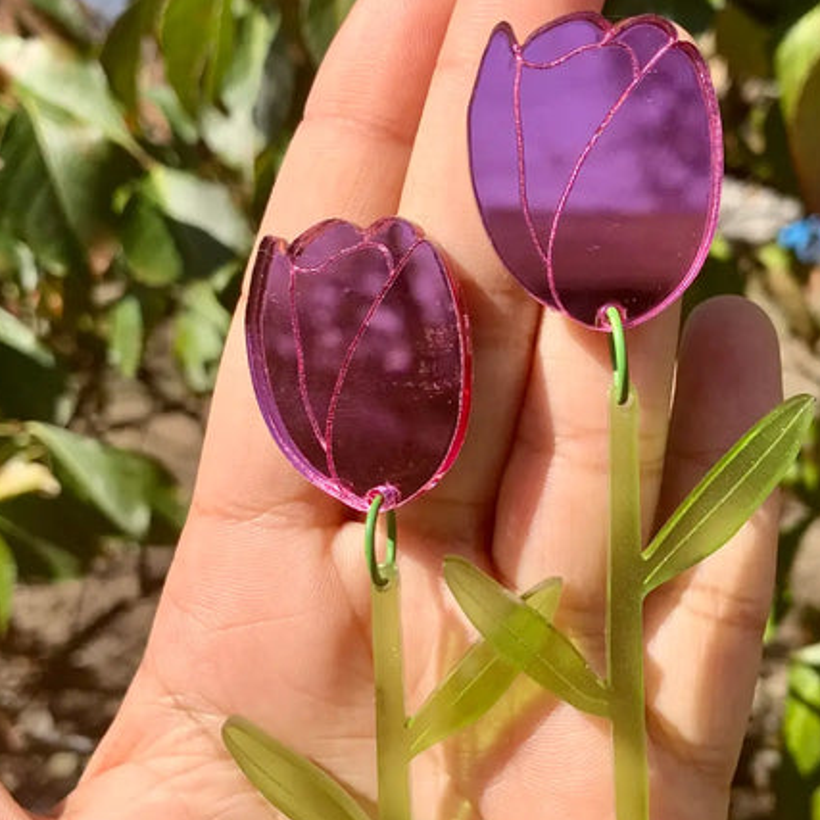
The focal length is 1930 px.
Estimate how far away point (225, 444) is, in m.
0.257
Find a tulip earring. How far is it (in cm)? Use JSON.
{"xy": [607, 267], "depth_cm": 24.1}
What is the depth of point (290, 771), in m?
0.237
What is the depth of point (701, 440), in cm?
25.4
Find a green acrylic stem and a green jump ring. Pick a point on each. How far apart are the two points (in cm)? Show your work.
Green acrylic stem: pixel (627, 625), depth ≈ 23.8 cm
Green jump ring: pixel (371, 542), depth ≈ 23.8 cm
Gap across the image ≈ 3.3 cm
Depth gap = 23.8 - 23.8 = 0.0 cm
Distance = √(gap across the image² + depth gap²) = √(3.3² + 0.0²) = 3.3 cm
